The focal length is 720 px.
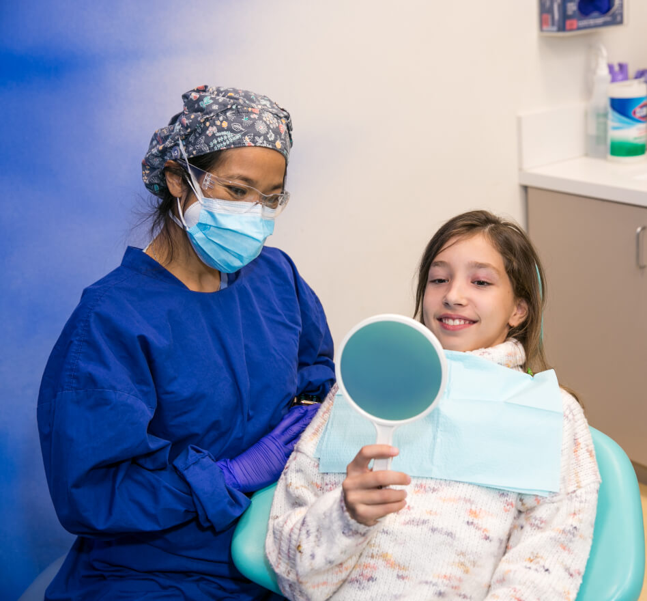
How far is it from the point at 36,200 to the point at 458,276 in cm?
92

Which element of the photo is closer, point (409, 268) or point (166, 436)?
point (166, 436)

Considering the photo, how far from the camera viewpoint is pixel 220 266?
1311 mm

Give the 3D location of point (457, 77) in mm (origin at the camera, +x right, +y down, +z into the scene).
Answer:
(396, -658, 2123)

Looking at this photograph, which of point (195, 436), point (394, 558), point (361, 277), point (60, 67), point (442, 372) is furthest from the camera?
point (361, 277)

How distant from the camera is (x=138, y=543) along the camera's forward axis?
1291mm

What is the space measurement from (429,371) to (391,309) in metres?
1.31

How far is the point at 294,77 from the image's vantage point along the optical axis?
1.84m

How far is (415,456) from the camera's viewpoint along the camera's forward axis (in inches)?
45.6

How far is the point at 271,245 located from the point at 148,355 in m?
0.77

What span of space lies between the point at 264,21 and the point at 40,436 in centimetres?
112

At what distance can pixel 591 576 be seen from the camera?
3.55 ft

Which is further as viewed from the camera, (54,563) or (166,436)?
(54,563)

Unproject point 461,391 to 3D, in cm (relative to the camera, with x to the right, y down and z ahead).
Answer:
(23, 15, 121)

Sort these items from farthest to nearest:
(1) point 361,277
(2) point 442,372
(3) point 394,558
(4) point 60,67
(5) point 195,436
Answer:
(1) point 361,277 → (4) point 60,67 → (5) point 195,436 → (3) point 394,558 → (2) point 442,372

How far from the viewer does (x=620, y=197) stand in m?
2.02

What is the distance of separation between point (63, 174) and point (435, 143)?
1086mm

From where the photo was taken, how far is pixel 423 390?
0.94 m

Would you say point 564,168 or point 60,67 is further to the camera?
point 564,168

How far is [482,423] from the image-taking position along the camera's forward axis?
45.8 inches

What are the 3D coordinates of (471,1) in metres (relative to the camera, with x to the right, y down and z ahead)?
(0.43, -0.86, 2.08)

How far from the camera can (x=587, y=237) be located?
7.13ft

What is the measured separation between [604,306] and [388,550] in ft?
4.52
